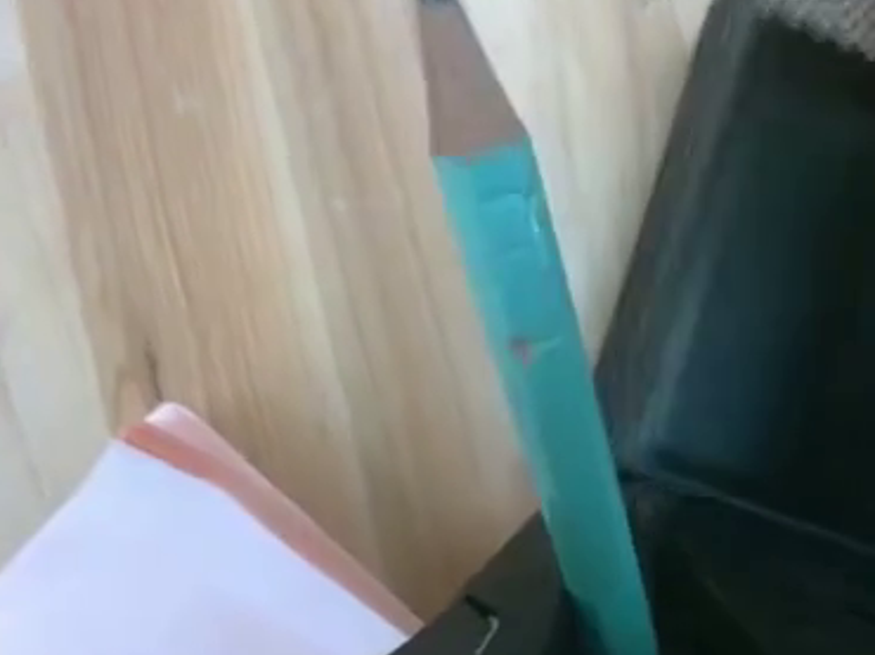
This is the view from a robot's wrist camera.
Query: What vertical jog, in the tool frame, puts the fingertips in line with the teal pencil in metres?
Result: 0.035 metres up
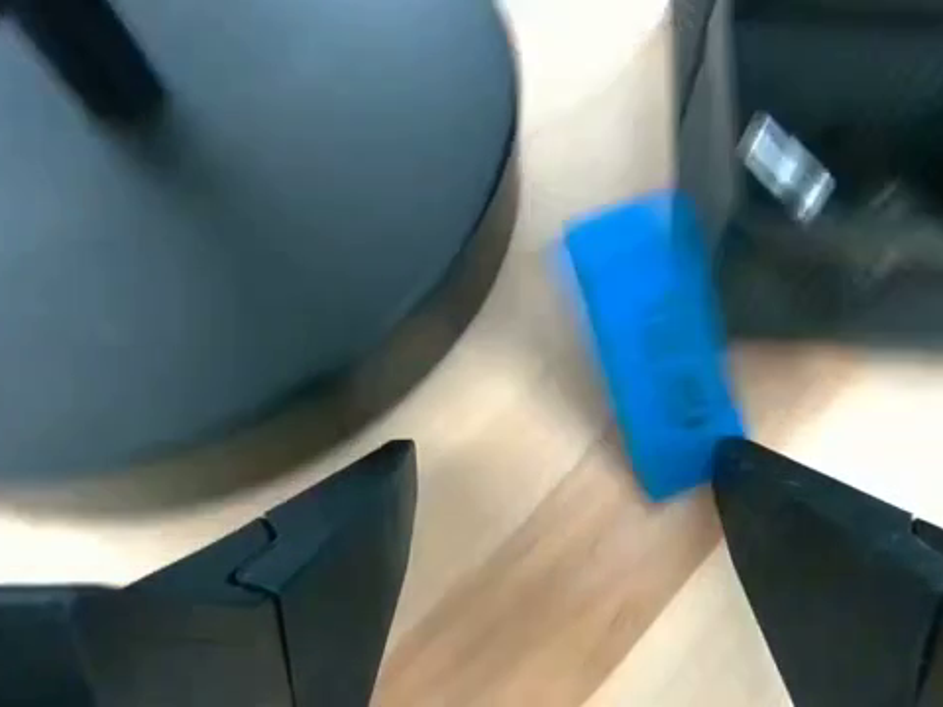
Query: What vertical jog, in the tool frame, puts the fingertips in line with the tiny blue block at (653, 370) in metres?
Result: 0.018 metres up
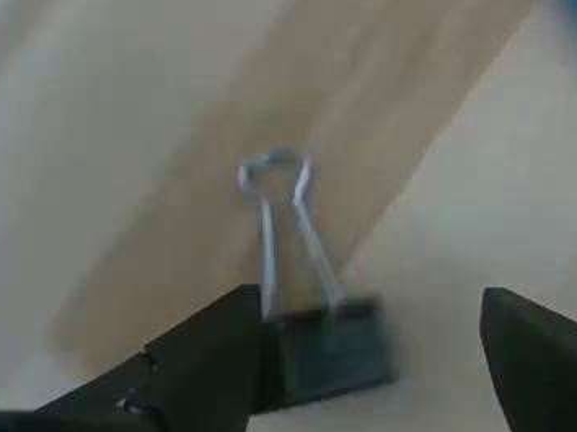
Query: What vertical jog, in the tool frame, puts the fingertips in line with the little black clip at (330, 351) in metres?
Result: 0.011 metres down
